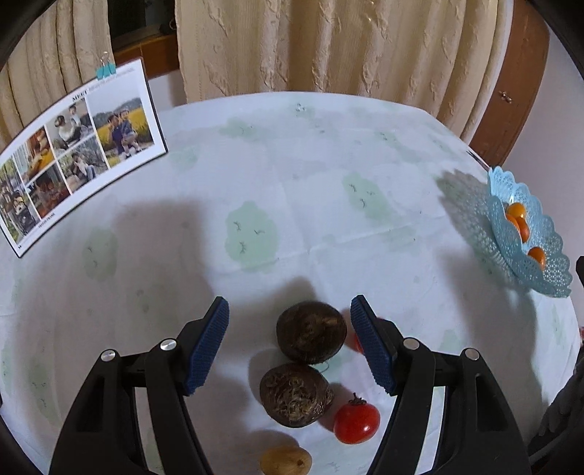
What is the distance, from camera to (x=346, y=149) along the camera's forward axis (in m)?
0.27

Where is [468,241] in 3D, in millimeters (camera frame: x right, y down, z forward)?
(199, 0, 194)

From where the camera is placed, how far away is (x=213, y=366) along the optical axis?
0.397 ft

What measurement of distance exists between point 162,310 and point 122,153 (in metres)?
0.21

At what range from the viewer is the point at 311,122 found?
30.1 cm

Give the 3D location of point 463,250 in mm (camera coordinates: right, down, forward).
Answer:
(183, 10, 186)

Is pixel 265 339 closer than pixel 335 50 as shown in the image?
Yes

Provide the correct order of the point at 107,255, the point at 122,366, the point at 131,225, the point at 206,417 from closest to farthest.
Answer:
the point at 122,366
the point at 206,417
the point at 107,255
the point at 131,225

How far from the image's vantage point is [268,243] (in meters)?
0.18

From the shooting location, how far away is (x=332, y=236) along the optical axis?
185 mm

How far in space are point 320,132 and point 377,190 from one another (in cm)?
12.7

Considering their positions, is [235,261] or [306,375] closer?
[306,375]

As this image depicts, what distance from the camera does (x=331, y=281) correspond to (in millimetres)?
162

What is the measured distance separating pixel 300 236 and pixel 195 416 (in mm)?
157

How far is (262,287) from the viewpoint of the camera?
0.512ft

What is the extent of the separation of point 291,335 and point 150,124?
11.12 inches

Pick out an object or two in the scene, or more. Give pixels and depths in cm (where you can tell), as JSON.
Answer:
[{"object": "small tan fruit", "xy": [287, 461]}, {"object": "basket", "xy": [511, 204]}, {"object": "red fruit", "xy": [356, 418], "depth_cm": 8.9}, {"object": "photo collage board", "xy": [80, 145]}]

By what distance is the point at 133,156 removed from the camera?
0.717ft
